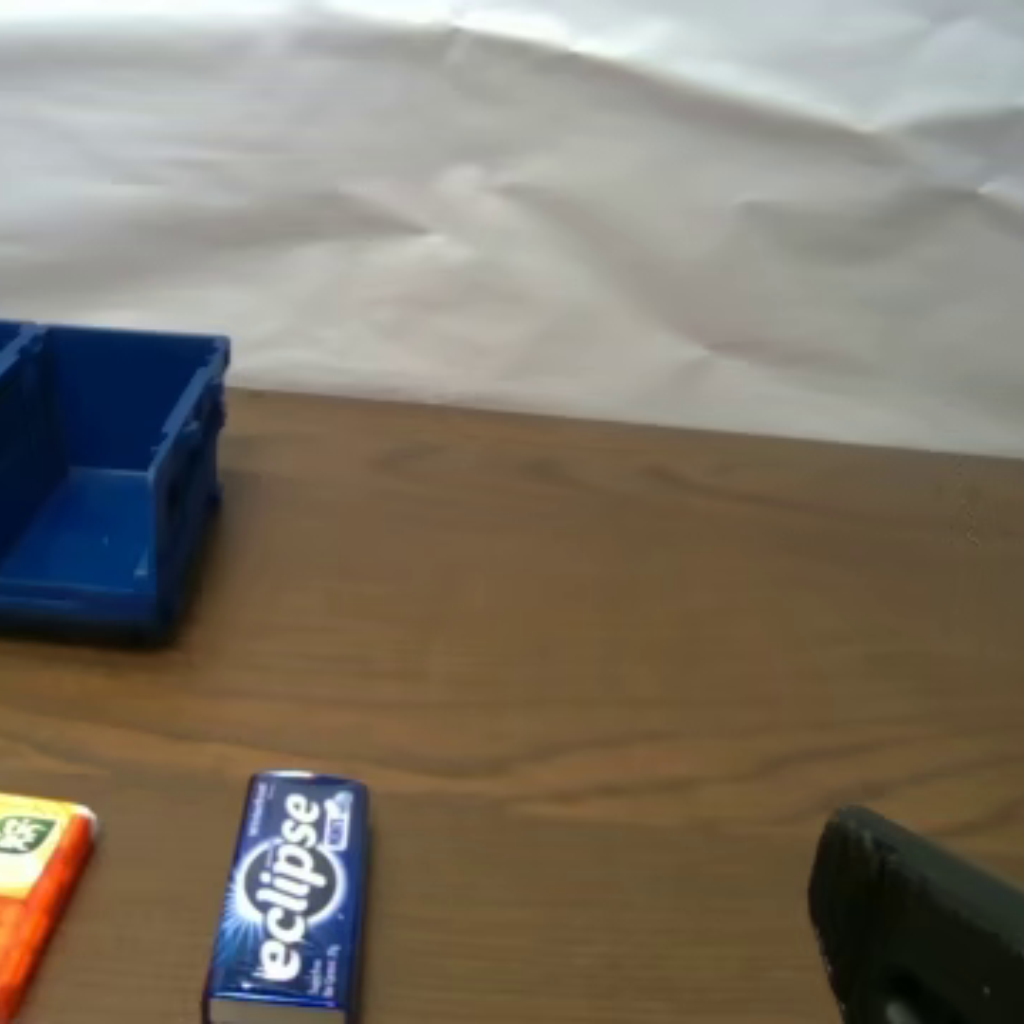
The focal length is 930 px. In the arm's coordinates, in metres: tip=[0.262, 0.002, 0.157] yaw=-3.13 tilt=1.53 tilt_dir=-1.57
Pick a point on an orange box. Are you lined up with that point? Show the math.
Orange box: at (15, 863)
Going straight down, the gripper lands: below the image
Gap right in the image ≈ -0.098 m
Gap up in the image ≈ 0.110 m
Image right, in the arm's axes = (cos(yaw), sin(yaw)) = (cos(-3.13), sin(-3.13)) = (-1.000, -0.012)
Image up, in the arm's axes = (-sin(yaw), cos(yaw)) = (0.012, -1.000)
Move = gap right * image right + gap up * image up = -0.098 * (-1.000, -0.012) + 0.110 * (0.012, -1.000) = (0.099, -0.109) m
Goal = tip + move = (0.262, 0.002) + (0.099, -0.109) = (0.361, -0.107) m
Distance to move = sqrt(0.099^2 + (-0.109)^2) = 0.147 m
Lined up (within 0.02 m)? 0.147 >= 0.02, so no
